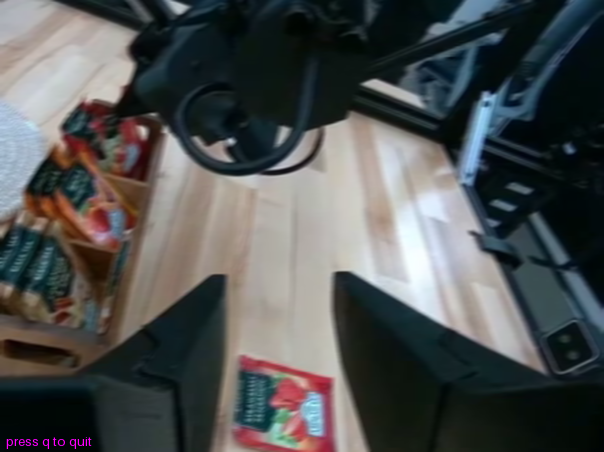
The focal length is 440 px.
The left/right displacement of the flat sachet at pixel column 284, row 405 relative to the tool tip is 19 millimetres right.
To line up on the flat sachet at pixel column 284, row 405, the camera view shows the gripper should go down.
